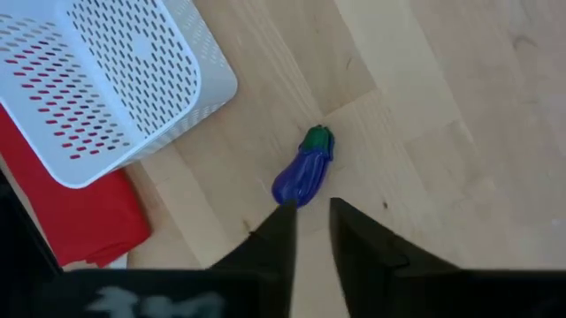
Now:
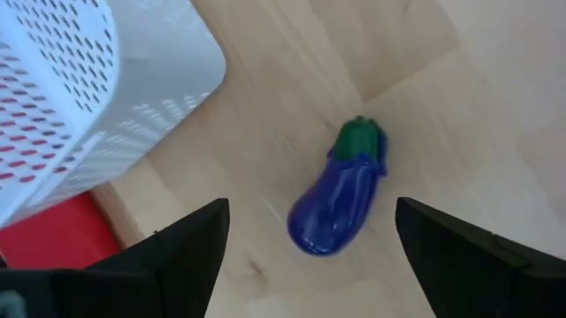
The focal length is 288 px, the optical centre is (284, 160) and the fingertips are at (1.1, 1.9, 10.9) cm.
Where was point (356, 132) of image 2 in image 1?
[317, 133]
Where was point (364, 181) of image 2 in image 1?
[319, 162]
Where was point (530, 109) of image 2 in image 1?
[413, 128]
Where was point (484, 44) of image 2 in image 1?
[389, 89]
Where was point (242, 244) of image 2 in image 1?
[239, 208]
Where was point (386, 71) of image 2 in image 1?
[336, 99]
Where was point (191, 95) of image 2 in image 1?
[217, 104]
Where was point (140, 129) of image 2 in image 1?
[185, 123]
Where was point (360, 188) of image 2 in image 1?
[316, 167]
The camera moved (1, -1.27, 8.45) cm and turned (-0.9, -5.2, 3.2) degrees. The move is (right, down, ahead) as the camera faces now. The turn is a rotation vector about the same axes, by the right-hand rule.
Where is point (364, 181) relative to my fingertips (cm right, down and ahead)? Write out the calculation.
Same point in image 1: (319, 162)
Lens distortion: small
Corrected for the turn = (319, 162) rotated by (0.9, 5.2, -3.2) degrees = (346, 155)
Parallax in y = 155 - 181 = -26 px
Pixels from centre = 155 - 160 = -5 px
Depth = (focal length * move down - pixels from centre * move ahead) / parallax = (288 * (-1.27) - (-5) * 8.45) / (-26) = (-365.76 - (-42.25)) / (-26) = -323.51 / (-26) = 12.4 cm
Right of the camera = (x - centre x) * depth / focal length = (364 - 284) * 12.4 / 288 = 3.4 cm
Down from the camera = (y - centre y) * depth / focal length = (181 - 160) * 12.4 / 288 = 0.9 cm
From the fingertips = (right, down, depth) - fingertips = (3.4, 0.9, 12.4) - (1.1, 1.9, 10.9) = (2.3, -1.0, 1.5) cm
Would closing now pinch that exact spot? no
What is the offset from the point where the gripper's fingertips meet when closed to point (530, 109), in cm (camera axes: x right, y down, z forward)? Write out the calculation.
Same point in image 1: (413, 128)
Lens distortion: small
Corrected for the turn = (413, 128) rotated by (0.9, 5.2, -3.2) degrees = (444, 114)
Parallax in x = 444 - 530 = -86 px
Pixels from centre = 444 - 284 = 160 px
Depth = (focal length * move right - pixels from centre * move ahead) / parallax = (288 * 1 - 160 * 8.45) / (-86) = (288 - 1352) / (-86) = -1064 / (-86) = 12.4 cm
Right of the camera = (x - centre x) * depth / focal length = (530 - 284) * 12.4 / 288 = 10.6 cm
Down from the camera = (y - centre y) * depth / focal length = (109 - 160) * 12.4 / 288 = -2.2 cm
From the fingertips = (right, down, depth) - fingertips = (10.6, -2.2, 12.4) - (1.1, 1.9, 10.9) = (9.5, -4.1, 1.5) cm
Would closing now pinch that exact spot? no
